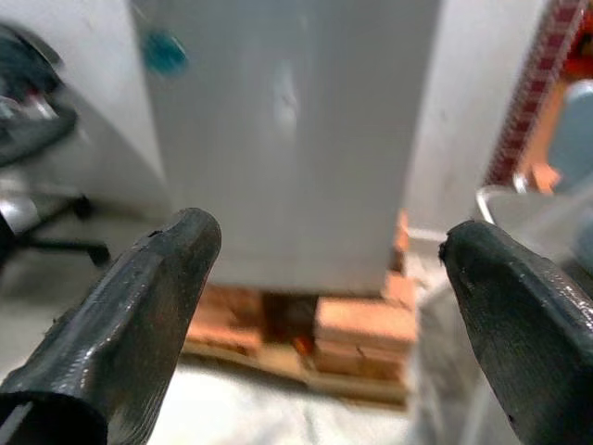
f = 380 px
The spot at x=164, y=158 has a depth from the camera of 68 centimetres.
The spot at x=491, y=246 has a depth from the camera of 8 centimetres.
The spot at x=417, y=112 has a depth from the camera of 60 centimetres.
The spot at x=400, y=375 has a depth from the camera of 83 centimetres.
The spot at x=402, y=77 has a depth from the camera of 57 centimetres.
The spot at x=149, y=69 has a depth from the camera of 58 centimetres.
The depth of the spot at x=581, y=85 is 73 centimetres.
